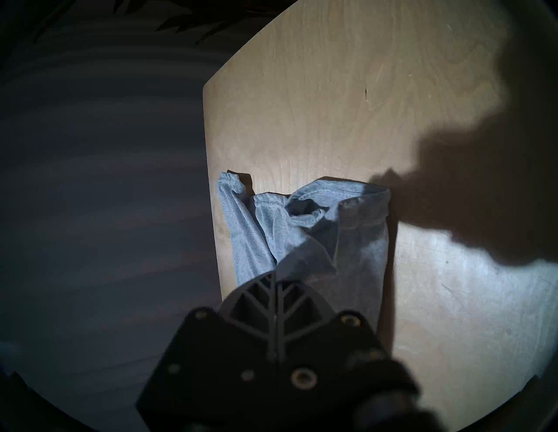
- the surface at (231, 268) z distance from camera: 465 millimeters.
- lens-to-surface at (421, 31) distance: 105 millimeters.
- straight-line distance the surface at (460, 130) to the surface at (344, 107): 90 millimeters.
